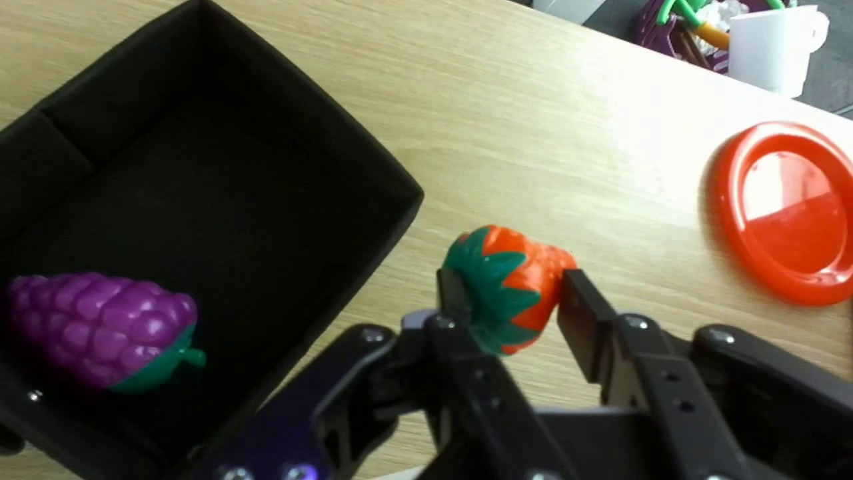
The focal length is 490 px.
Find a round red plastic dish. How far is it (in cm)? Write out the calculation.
Location: (796, 227)
Opposite edges: (779, 121), (779, 297)
Apparent span = 297 − 121 = 176 px
Physical span ≈ 13.2 cm
Distance = focal length × physical span ÷ apparent span = 490 × 13.2 ÷ 176 = 36.8 cm
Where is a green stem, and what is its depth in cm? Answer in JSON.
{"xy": [194, 357], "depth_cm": 21.1}
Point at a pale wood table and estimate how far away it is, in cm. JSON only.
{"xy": [547, 146], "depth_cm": 31.3}
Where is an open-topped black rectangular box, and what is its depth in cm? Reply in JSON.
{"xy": [314, 146], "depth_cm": 25.8}
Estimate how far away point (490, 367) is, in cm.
10.0
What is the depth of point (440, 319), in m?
0.127
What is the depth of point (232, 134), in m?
0.260
